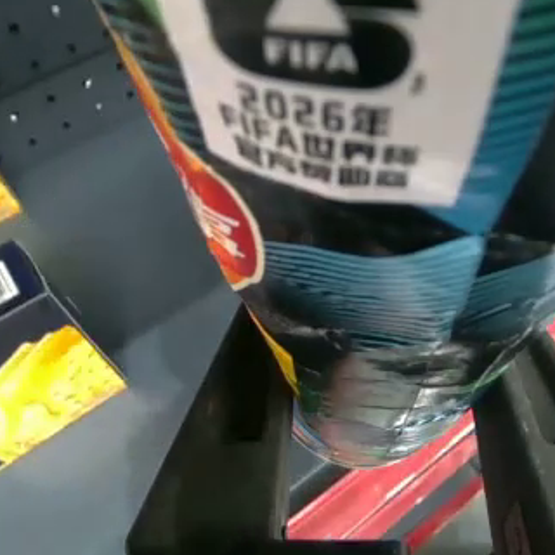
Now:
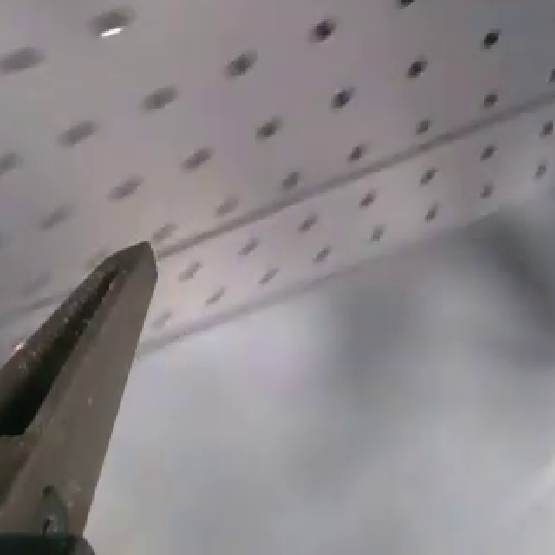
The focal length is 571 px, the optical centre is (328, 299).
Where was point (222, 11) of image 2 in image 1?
out of view
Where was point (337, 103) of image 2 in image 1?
out of view
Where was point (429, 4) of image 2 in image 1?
out of view
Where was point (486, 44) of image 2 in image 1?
out of view
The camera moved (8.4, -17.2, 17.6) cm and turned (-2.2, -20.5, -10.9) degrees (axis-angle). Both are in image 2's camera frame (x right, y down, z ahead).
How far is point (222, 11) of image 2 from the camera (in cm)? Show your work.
Same point in image 1: out of view, so can't triangulate
Depth: about 13.1 cm
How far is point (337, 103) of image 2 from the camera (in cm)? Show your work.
Same point in image 1: out of view, so can't triangulate
Depth: about 16.7 cm
